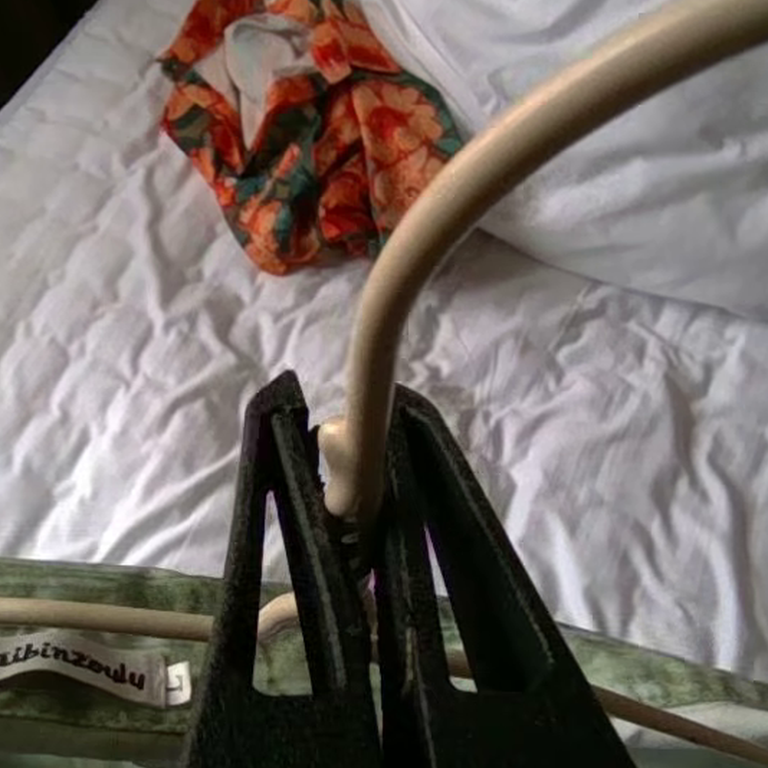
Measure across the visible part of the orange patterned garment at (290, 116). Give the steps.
Actual size ≈ 21.9 cm
Edge pixels: (215, 189), (374, 37)
Apparent size = √((374 - 215)² + (189 - 37)²) = 220 px
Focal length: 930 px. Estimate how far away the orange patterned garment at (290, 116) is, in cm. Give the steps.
Distance from the camera = focal length × actual size / apparent size = 930 × 21.9 / 220 = 92.6 cm
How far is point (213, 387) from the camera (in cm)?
87.1
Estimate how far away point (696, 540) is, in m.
0.76
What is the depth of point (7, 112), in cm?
107.9
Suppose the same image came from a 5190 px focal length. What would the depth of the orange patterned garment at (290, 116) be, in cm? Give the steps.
Distance from the camera = focal length × actual size / apparent size = 5190 × 21.9 / 220 = 516.6 cm
